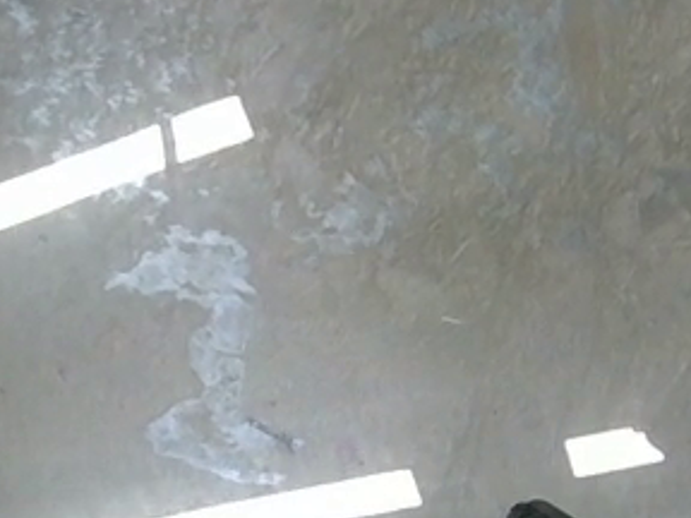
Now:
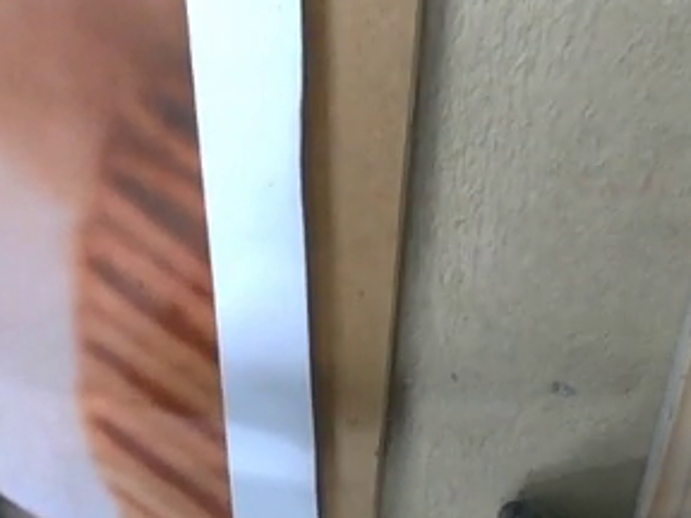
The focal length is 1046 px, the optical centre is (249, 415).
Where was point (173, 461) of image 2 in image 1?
out of view
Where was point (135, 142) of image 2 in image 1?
out of view
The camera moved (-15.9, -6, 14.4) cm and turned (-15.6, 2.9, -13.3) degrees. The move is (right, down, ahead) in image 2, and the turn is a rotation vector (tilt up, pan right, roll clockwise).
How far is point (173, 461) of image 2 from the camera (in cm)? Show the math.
Same point in image 1: out of view, so can't triangulate
Depth by eye ≈ 16.6 cm
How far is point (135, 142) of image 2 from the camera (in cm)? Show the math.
Same point in image 1: out of view, so can't triangulate
Depth by eye ≈ 13.9 cm
